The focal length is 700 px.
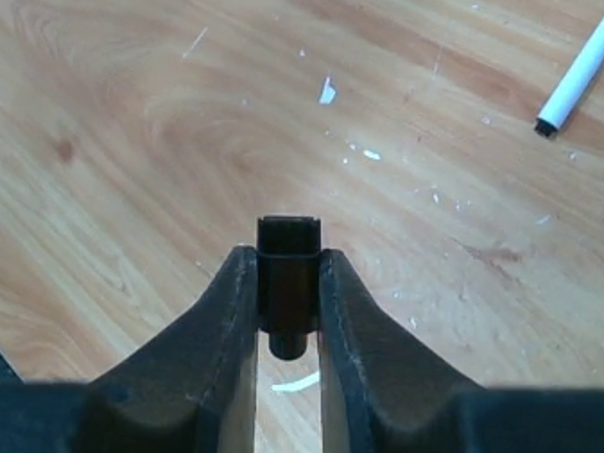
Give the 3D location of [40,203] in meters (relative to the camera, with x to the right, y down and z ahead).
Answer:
(-0.157, -0.014, 0.416)

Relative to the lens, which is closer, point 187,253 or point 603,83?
point 603,83

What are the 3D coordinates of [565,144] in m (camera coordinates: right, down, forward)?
(0.108, -0.034, 0.285)

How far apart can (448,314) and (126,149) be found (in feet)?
0.68

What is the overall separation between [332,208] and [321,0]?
111 mm

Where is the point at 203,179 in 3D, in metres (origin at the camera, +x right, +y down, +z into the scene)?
(-0.052, -0.025, 0.365)

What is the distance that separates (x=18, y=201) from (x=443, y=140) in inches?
10.43

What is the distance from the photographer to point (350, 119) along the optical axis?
333 mm

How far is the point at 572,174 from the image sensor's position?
0.28m

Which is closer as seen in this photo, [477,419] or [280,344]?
[477,419]

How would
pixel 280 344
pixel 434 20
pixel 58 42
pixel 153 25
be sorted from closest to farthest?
pixel 280 344
pixel 434 20
pixel 153 25
pixel 58 42

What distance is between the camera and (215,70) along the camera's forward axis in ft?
1.23

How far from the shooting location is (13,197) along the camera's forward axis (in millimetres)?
427

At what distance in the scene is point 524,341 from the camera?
0.913 ft

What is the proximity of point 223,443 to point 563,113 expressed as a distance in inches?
10.01

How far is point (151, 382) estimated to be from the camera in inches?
3.17

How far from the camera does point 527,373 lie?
10.85 inches

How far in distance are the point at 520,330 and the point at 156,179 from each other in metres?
0.20

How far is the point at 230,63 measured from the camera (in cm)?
37.2

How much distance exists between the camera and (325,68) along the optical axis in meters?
0.34

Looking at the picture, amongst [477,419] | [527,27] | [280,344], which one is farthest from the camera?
[527,27]
